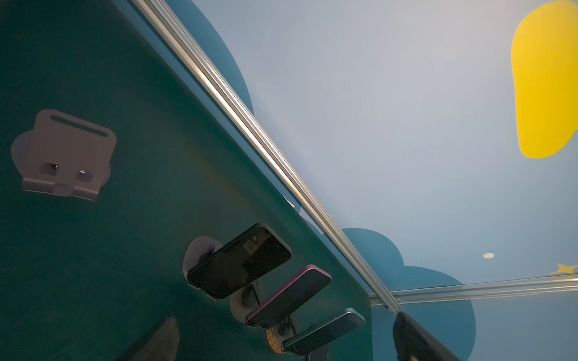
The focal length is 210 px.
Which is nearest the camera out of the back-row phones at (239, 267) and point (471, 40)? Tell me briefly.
The back-row phones at (239, 267), by the look of it.
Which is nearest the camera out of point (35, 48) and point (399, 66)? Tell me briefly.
Point (35, 48), by the look of it.
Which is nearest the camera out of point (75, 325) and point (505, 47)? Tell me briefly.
Point (75, 325), by the look of it.
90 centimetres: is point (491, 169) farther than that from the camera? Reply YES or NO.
NO
